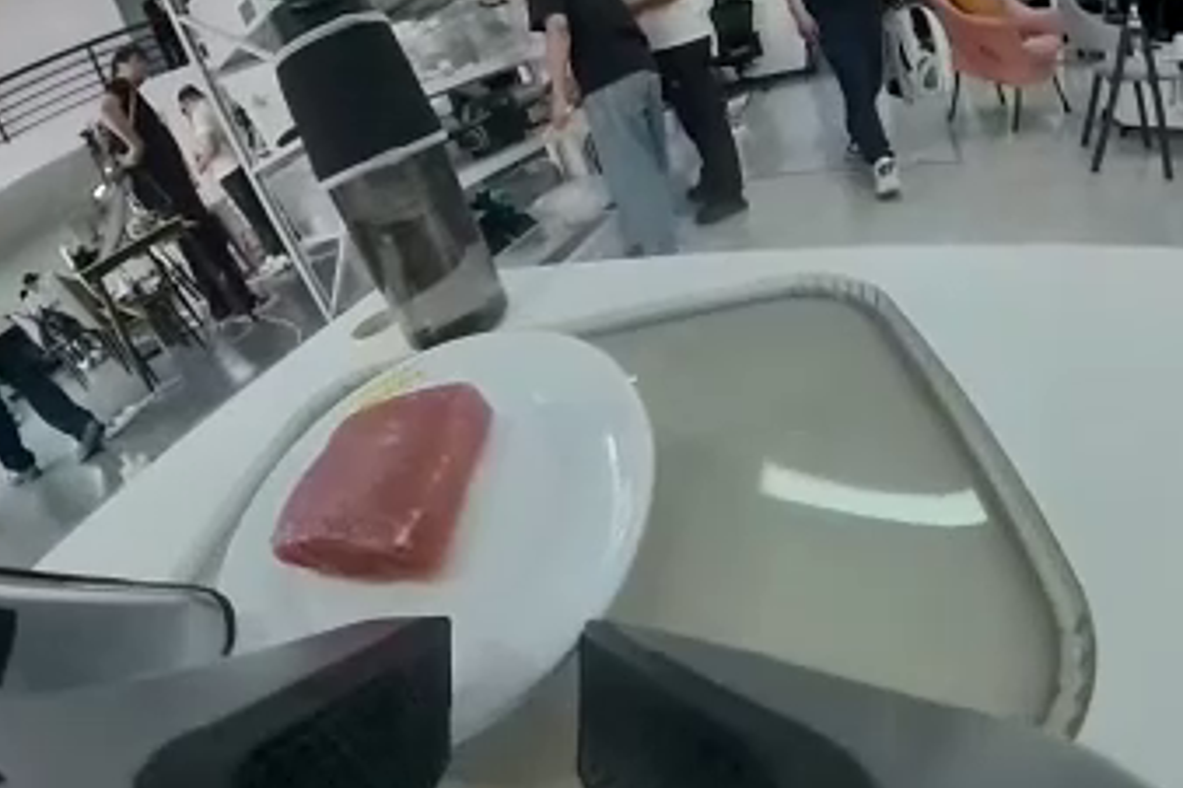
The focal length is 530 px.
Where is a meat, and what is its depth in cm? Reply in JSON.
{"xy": [386, 488], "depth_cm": 14.2}
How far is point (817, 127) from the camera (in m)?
3.208
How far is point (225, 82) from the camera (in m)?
1.832
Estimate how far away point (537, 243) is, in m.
2.362
